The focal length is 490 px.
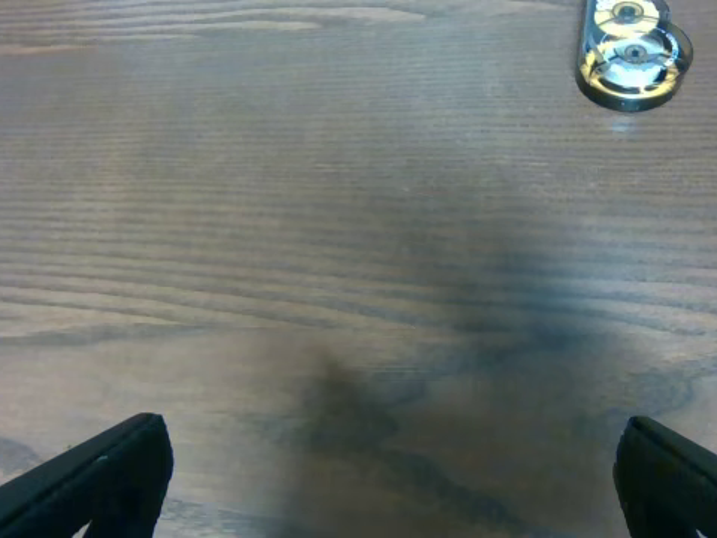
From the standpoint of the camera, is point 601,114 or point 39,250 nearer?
point 601,114

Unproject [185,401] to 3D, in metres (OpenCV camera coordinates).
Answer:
(-0.066, 0.051, 0.190)

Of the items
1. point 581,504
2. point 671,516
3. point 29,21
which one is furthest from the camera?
point 29,21

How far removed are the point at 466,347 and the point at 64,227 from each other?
0.657 feet

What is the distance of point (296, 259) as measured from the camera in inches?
8.24

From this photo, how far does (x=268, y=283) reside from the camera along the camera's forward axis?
207mm

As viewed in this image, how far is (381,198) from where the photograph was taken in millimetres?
215

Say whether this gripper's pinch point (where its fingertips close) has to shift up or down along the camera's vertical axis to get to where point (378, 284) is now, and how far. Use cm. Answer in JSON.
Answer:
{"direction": "up", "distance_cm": 2.8}

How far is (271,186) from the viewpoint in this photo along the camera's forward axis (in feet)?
0.755

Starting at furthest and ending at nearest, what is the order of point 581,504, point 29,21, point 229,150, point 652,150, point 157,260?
point 29,21, point 229,150, point 157,260, point 652,150, point 581,504

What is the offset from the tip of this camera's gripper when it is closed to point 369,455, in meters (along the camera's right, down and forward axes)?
(-0.001, 0.030, 0.072)

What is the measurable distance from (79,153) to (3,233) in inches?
2.15

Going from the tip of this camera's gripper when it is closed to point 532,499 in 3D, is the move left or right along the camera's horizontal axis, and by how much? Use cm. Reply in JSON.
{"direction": "right", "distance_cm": 5.0}

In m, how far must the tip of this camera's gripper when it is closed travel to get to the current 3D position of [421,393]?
0.081

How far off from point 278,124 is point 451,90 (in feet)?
0.288

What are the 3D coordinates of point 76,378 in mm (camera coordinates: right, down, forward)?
(-115, 45, 204)

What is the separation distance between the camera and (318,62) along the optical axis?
26.3 centimetres

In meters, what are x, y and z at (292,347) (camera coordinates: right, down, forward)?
(-0.026, 0.031, 0.191)

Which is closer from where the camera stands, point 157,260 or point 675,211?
point 675,211

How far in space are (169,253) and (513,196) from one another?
154 millimetres

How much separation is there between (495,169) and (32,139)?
0.252 metres

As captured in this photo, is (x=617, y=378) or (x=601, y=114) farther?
(x=601, y=114)

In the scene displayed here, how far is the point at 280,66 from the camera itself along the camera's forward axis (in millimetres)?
267

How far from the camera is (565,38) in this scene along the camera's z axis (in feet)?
0.774

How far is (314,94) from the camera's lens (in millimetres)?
252

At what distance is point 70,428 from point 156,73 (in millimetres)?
195

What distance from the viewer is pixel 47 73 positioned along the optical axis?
30.5 cm
